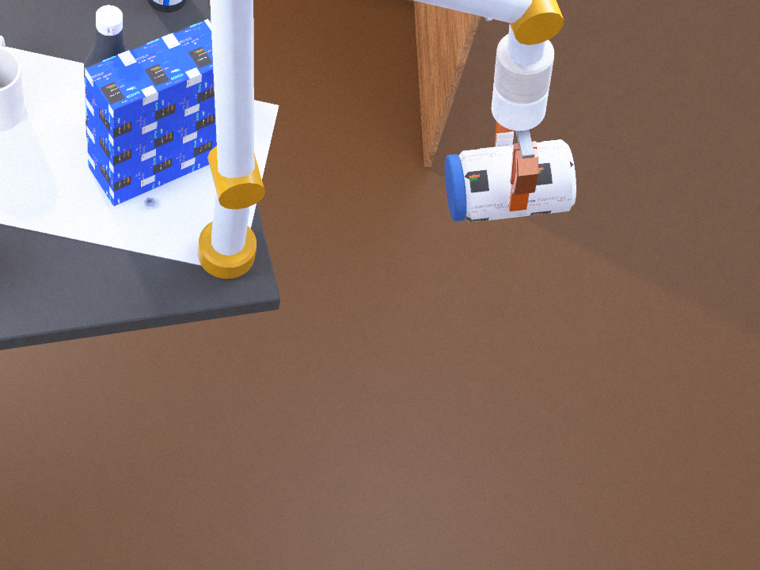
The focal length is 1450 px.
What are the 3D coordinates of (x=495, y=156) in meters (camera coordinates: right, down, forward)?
(0.140, -0.156, 1.765)

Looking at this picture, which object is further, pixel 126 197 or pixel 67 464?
pixel 67 464

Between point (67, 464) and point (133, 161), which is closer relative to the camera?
point (133, 161)

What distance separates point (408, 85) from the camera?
10.254 ft

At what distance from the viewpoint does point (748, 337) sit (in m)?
2.946

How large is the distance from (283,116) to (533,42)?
155.2 centimetres

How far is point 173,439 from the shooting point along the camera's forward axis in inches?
104.12

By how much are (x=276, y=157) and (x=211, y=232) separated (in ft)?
4.148

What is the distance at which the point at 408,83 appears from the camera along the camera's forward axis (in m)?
3.127

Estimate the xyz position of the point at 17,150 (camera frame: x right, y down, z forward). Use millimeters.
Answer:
(-450, -167, 1800)

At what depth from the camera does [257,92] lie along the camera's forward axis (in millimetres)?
3054

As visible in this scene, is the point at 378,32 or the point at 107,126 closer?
the point at 107,126

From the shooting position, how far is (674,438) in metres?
2.806

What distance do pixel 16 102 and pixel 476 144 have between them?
4.760ft

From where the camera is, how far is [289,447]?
2672mm

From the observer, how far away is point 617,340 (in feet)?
9.493

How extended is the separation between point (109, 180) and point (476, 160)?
44.3 centimetres

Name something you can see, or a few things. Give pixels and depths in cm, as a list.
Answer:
- jar [492, 185]: 175.3 cm
